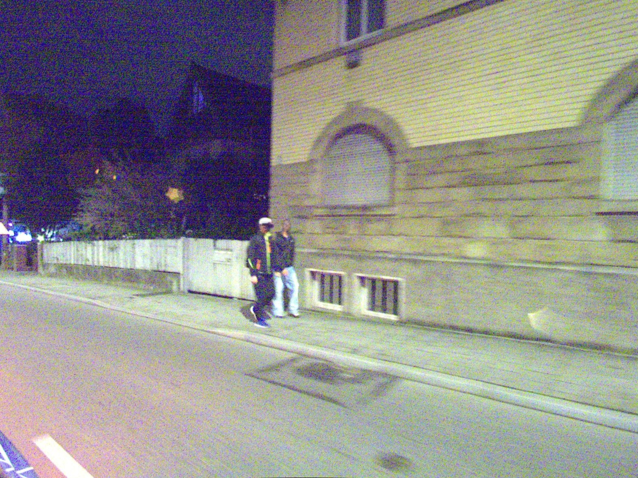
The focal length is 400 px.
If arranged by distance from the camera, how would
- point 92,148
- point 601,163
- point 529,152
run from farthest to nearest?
point 92,148, point 529,152, point 601,163

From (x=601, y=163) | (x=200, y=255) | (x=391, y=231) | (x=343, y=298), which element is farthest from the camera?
(x=200, y=255)

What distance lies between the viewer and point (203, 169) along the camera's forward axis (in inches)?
901

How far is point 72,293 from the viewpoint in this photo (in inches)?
465

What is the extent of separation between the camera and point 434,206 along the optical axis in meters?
6.43

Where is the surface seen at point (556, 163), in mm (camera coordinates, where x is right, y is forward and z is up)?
(3153, 5375, 969)

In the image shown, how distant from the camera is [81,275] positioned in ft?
51.7

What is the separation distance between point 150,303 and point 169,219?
6.74 m

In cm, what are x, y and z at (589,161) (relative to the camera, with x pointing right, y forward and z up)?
(344, 516, 95)

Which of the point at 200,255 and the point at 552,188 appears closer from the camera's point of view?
the point at 552,188

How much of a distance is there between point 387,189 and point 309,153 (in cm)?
188

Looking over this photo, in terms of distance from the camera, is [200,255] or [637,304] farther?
[200,255]

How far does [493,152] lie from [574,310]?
233 cm

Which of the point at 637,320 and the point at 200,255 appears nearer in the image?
the point at 637,320

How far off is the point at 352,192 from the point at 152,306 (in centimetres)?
546

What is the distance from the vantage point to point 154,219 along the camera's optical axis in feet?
45.3

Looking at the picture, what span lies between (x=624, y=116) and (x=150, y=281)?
11.6 meters

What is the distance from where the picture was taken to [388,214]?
698cm

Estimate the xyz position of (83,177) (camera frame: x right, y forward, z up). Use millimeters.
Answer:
(-15881, 26335, 4067)

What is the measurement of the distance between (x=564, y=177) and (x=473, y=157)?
3.98ft

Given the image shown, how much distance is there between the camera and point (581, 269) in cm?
512

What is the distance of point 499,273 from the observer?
18.9 ft

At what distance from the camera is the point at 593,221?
5.11m
